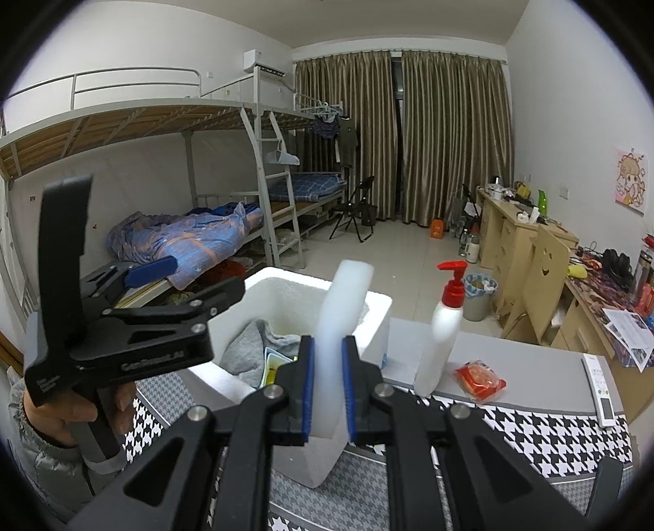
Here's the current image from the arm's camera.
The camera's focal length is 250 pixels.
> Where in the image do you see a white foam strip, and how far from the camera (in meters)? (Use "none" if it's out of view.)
(341, 311), 0.13 meters
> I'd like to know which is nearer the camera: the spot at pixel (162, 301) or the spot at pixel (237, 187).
the spot at pixel (162, 301)
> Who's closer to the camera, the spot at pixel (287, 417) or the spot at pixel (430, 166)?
the spot at pixel (287, 417)
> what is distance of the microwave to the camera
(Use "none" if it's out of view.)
none
